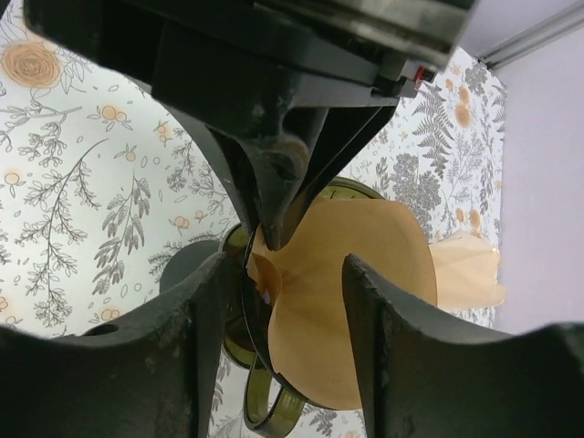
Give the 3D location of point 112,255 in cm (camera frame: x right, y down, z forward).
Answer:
(-15.3, 3.0, 30.5)

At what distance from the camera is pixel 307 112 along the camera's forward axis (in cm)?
8.0

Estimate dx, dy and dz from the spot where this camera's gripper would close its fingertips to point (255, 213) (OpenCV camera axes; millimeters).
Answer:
(-12, -20, -7)

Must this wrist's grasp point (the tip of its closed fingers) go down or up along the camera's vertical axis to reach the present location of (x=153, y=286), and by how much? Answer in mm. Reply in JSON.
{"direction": "down", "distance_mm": 42}

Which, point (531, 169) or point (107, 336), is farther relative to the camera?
point (531, 169)

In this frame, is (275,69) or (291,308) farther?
(291,308)

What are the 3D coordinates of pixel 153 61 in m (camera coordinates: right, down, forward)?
(-0.025, -0.029, 0.066)

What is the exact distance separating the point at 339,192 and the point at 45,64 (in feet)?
0.932

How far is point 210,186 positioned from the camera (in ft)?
1.176

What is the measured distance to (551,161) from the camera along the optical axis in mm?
577

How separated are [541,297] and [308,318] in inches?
21.03

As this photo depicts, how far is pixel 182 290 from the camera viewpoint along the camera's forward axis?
10.4cm

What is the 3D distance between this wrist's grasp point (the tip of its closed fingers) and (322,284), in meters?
0.025

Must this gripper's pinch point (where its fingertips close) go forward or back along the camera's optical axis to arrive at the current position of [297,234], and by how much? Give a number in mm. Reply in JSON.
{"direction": "forward", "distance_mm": 19}

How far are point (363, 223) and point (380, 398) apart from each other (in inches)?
3.64

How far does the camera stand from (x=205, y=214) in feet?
1.155

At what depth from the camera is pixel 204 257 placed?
1.114ft

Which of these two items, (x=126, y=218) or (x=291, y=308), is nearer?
(x=291, y=308)

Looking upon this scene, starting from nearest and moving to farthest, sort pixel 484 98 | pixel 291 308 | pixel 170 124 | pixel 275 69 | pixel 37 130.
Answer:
pixel 275 69
pixel 291 308
pixel 37 130
pixel 170 124
pixel 484 98

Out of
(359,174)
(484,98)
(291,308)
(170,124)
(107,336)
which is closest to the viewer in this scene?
(107,336)

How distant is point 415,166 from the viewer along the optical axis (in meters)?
0.522

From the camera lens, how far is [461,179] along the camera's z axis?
57.6 centimetres

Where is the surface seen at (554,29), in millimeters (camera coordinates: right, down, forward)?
(458, -331, 615)

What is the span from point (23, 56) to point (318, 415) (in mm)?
439

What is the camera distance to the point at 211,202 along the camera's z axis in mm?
357

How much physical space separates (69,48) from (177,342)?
0.206 ft

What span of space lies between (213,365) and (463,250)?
1.076ft
